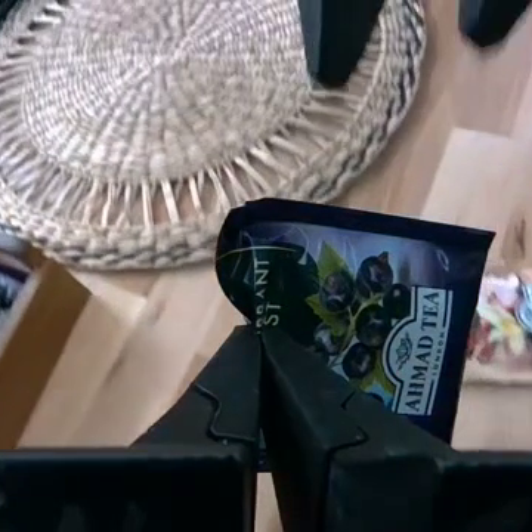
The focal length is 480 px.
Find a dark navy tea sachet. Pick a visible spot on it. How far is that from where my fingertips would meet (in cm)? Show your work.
Where the fingertips would meet: at (266, 356), depth ~ 11.0 cm
Dark navy tea sachet: at (355, 278), depth ~ 11.2 cm
Ahead = object depth - fingertip depth = 11.2 - 11.0 = 0.2 cm
Right of the fingertips ~ 2.1 cm
Down from the fingertips ~ -1.8 cm
Straight-line distance = sqrt(ahead**2 + right**2 + down**2) = sqrt(0.2**2 + 2.1**2 + (-1.8)**2) = 2.8 cm
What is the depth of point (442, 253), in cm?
11.6
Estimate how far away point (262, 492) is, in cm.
23.1
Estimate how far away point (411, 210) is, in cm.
27.6
